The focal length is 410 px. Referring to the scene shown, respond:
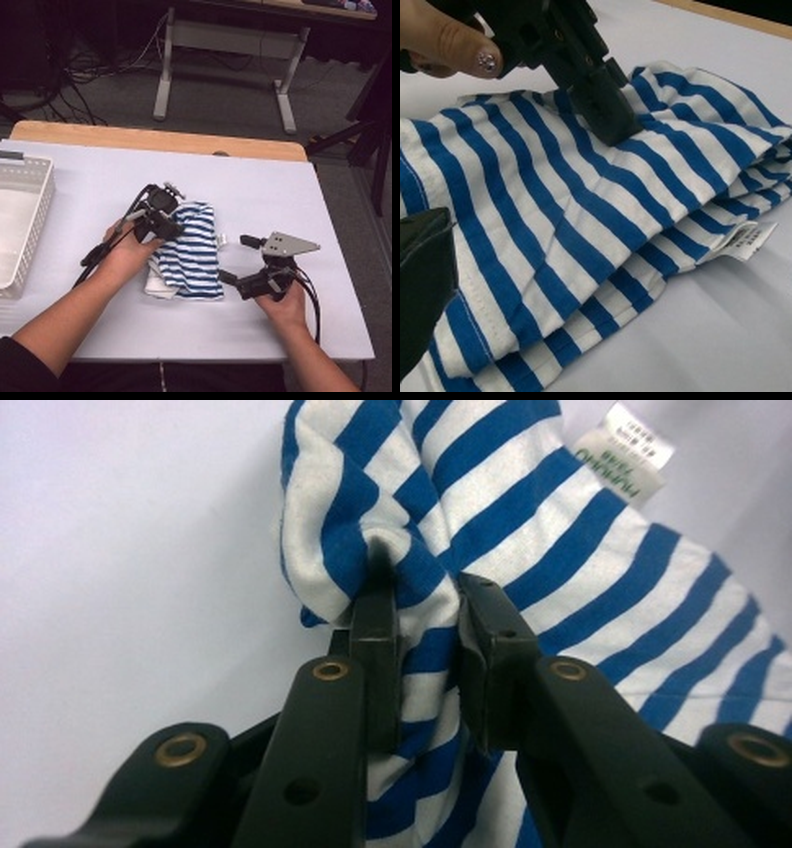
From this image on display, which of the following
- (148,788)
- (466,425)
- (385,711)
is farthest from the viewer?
(466,425)

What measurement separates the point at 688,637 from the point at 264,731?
0.391ft

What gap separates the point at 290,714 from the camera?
0.208 ft

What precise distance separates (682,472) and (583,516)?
0.247 feet

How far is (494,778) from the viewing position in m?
0.103

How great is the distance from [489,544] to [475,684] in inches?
1.66

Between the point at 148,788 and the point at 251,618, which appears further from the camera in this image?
the point at 251,618

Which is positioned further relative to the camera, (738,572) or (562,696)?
(738,572)

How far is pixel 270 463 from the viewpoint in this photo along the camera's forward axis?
0.435 ft

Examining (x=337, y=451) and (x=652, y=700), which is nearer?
(x=337, y=451)

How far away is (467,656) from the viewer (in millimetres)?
88

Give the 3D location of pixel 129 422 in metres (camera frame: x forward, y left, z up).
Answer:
(0.130, 0.086, 0.065)

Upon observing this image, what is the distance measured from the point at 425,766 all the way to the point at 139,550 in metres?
0.106

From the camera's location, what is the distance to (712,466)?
15.6 centimetres

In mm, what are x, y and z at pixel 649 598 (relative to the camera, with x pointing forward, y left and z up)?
(116, -73, 7)

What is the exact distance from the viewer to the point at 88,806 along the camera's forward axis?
0.353 ft

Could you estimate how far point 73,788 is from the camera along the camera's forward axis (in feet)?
0.353

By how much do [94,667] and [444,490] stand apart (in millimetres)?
110

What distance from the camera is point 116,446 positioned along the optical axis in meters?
0.128

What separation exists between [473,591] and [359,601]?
28 mm

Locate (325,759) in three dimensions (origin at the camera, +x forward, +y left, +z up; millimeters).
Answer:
(55, 10, -18)

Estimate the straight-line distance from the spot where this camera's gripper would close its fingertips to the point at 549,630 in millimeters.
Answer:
34

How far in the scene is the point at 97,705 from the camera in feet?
0.369

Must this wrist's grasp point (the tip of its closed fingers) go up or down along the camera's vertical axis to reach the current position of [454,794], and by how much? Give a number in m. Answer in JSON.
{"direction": "down", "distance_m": 0.041}

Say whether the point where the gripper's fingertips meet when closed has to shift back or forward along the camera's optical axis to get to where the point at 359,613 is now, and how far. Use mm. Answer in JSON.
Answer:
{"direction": "back", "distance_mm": 24}

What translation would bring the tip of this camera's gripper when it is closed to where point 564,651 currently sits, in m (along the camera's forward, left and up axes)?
(0.005, -0.039, -0.006)

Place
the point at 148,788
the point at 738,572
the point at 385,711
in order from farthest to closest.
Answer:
the point at 738,572 → the point at 385,711 → the point at 148,788
